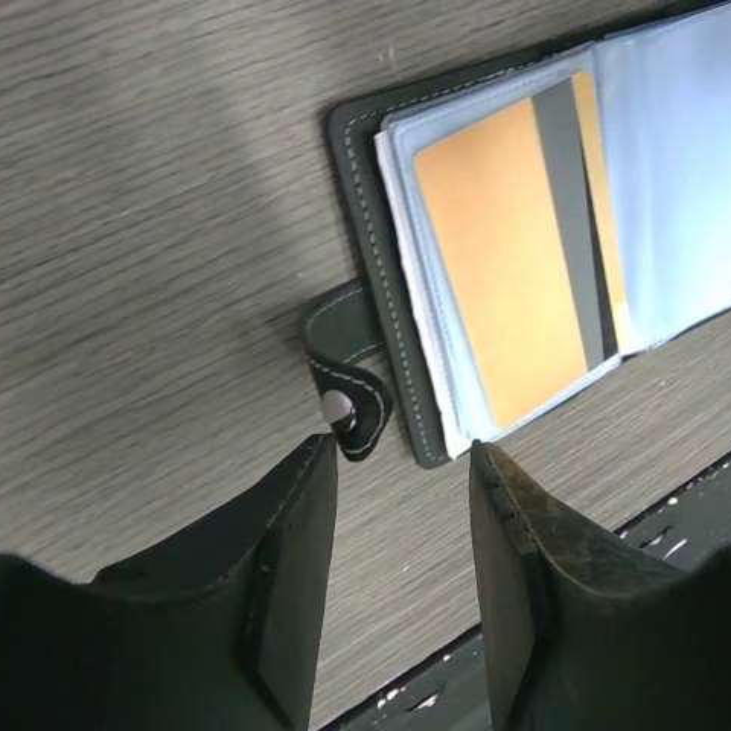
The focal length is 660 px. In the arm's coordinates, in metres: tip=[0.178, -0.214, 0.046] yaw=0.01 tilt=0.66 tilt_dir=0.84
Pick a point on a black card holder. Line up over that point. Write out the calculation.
Black card holder: pixel (355, 323)
Going straight down, the gripper lands at: (356, 408)
Offset right in the picture ~ 0.005 m
Offset up in the picture ~ 0.018 m
Picture right, in the arm's axes = (cos(yaw), sin(yaw)) = (cos(0.01), sin(0.01)) = (1.000, 0.010)
Picture up, in the arm's axes = (-sin(yaw), cos(yaw)) = (-0.010, 1.000)
Move = offset right * picture right + offset up * picture up = 0.005 * (1.000, 0.010) + 0.018 * (-0.010, 1.000) = (0.005, 0.018) m
Target = tip + move = (0.178, -0.214) + (0.005, 0.018) = (0.183, -0.196) m
Distance to move = sqrt(0.005**2 + 0.018**2) = 0.019 m
Already lined up (within 0.02 m)? 0.019 < 0.02, so yes
